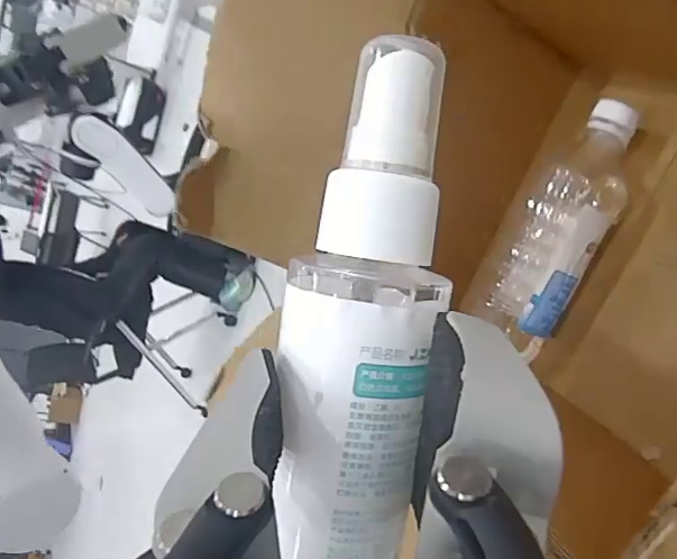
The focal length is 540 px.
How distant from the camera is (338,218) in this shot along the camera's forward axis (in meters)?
0.12

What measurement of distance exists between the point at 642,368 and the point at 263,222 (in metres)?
0.28

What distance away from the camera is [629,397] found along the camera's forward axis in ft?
1.07

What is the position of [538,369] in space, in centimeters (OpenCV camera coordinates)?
(14.7, 6.8, 39.4)

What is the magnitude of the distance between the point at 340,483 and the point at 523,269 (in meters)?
0.29

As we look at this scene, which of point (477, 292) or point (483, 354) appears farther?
point (477, 292)

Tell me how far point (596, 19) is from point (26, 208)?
6357mm

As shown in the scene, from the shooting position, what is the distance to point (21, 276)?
205.6cm

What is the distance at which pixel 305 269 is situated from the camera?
12.1cm

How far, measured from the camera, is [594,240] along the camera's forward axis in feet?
1.13

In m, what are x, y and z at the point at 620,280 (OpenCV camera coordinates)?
(0.188, 0.000, 0.359)

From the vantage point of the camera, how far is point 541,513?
8.5 cm

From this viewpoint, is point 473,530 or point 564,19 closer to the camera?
point 473,530

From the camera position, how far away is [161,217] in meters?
2.32

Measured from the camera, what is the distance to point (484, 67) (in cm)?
40.4

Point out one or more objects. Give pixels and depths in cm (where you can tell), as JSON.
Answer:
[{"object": "water bottle", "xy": [554, 238]}, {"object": "spray bottle", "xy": [364, 329], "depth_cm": 11.3}]

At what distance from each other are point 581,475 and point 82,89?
16.42 inches

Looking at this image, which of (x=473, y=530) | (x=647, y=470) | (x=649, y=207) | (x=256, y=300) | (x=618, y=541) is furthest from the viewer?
(x=256, y=300)
